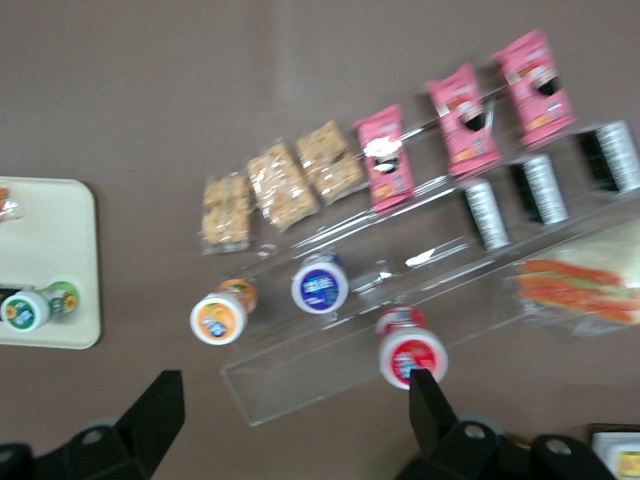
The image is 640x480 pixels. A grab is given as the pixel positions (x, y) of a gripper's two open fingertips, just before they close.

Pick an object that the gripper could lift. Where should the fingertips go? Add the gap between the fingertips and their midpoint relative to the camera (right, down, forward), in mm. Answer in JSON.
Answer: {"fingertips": [[358, 167], [409, 154]], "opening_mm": 71, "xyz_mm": [80, -106, 515]}

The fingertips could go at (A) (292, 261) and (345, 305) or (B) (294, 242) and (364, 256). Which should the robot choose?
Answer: A

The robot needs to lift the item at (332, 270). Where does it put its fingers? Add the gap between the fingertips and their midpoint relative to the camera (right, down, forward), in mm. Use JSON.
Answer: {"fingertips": [[287, 273], [355, 289]], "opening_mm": 79, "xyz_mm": [-3, 46, 436]}

